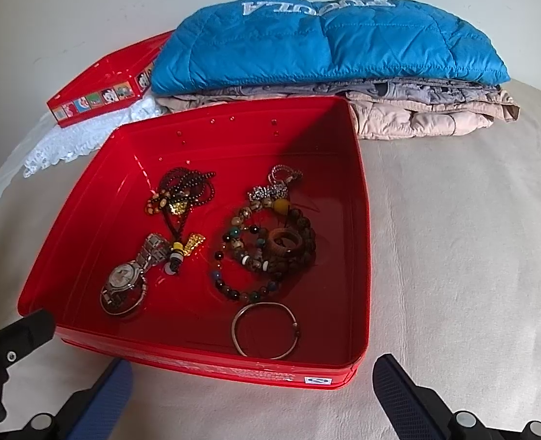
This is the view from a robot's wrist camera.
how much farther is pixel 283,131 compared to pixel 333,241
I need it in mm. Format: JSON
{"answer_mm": 59}
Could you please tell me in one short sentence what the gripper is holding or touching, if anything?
The gripper does not appear to be holding anything.
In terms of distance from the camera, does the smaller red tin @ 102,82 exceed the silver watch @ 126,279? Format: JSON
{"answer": true}
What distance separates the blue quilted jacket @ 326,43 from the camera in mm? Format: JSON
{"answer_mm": 310}
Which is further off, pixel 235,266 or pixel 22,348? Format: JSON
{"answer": "pixel 235,266"}
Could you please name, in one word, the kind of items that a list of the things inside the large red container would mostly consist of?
Jewelry
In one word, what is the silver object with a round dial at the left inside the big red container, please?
Watch
